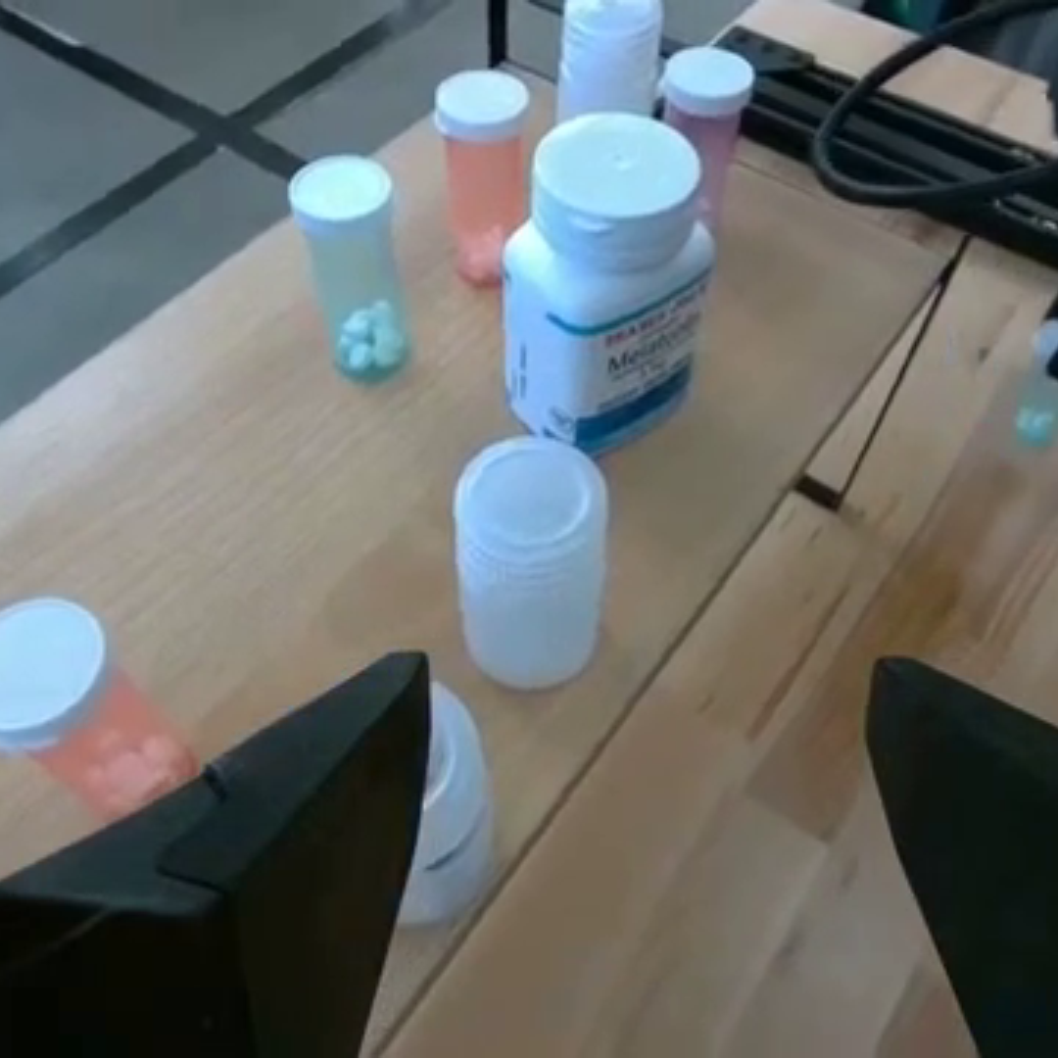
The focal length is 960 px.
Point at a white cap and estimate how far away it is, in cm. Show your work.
Pixel: (530, 492)
Endpoints: (454, 505), (606, 505)
Span in the image = 606 - 454 = 152 px
Actual span ~ 3.1 cm
Distance = focal length * actual span / span in the image = 960 * 3.1 / 152 = 19.6 cm
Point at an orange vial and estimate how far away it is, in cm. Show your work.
Pixel: (480, 171)
Endpoints: (481, 72), (481, 286)
Span in the image = 286 - 72 = 214 px
Actual span ~ 6.5 cm
Distance = focal length * actual span / span in the image = 960 * 6.5 / 214 = 29.2 cm
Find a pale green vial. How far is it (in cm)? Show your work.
Pixel: (348, 260)
Endpoints: (336, 156), (362, 380)
Span in the image = sqrt((362 - 336)**2 + (380 - 156)**2) = 226 px
Actual span ~ 6.6 cm
Distance = focal length * actual span / span in the image = 960 * 6.6 / 226 = 28.0 cm
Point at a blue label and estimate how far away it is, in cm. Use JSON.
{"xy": [642, 365], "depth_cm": 25.5}
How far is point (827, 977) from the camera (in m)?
0.340
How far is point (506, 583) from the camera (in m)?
0.198
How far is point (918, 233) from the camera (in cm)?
56.1
